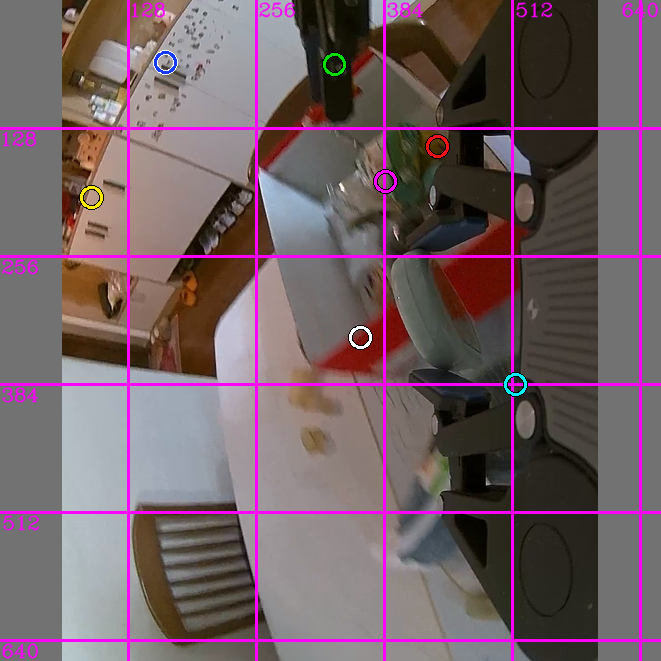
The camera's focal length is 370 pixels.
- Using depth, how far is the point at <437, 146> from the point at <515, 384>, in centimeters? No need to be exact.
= 24
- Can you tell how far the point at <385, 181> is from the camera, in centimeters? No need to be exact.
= 33
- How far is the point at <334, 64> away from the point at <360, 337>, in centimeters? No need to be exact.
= 18
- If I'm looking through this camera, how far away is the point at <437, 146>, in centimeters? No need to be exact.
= 33
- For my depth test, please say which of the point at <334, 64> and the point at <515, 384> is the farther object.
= point at <515, 384>
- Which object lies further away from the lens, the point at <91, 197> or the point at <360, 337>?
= point at <91, 197>
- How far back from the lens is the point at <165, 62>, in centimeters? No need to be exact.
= 126
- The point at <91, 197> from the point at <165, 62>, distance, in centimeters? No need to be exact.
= 90
